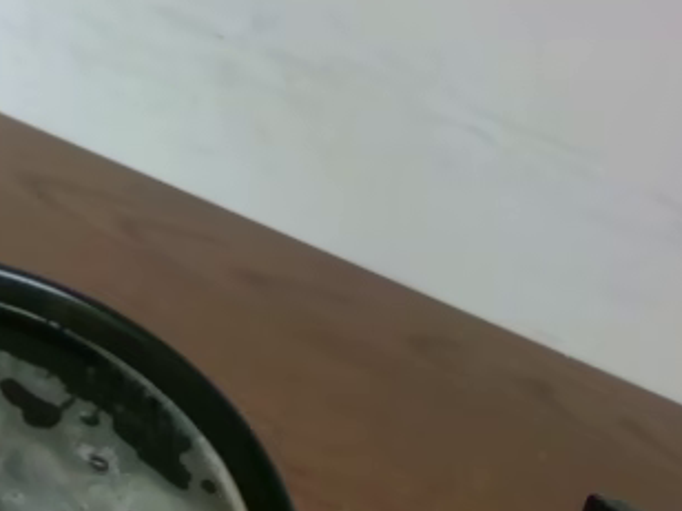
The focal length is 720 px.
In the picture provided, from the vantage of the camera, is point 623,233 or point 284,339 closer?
point 284,339

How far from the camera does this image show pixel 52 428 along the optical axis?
1.059 ft

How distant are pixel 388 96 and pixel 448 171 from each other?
0.08 metres

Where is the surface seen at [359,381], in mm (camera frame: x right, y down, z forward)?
(11, 83, 478)

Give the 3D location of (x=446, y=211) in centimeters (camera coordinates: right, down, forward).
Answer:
(8.3, -3.6, 62.2)

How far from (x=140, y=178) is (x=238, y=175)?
3.52 inches

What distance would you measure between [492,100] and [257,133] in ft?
0.62

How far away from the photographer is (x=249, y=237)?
612 millimetres

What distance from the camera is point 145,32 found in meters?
0.61

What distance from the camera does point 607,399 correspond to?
0.60 metres

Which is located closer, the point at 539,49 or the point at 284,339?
the point at 284,339

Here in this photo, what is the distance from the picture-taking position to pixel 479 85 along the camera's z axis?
0.58m

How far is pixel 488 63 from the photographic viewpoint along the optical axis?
57.9cm

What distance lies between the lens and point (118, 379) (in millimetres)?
373

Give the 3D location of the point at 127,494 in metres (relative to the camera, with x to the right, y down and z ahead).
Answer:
(-0.096, 0.108, 0.307)

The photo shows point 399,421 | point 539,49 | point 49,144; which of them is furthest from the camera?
point 49,144

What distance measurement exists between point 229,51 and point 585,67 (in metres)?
0.27

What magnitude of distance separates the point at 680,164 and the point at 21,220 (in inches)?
19.11

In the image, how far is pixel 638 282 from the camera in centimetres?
61.6

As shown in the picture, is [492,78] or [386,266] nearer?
[492,78]

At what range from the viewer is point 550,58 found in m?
0.57

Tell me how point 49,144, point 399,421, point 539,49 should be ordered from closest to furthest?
point 399,421 < point 539,49 < point 49,144

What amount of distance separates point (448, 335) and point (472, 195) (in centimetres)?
11.5
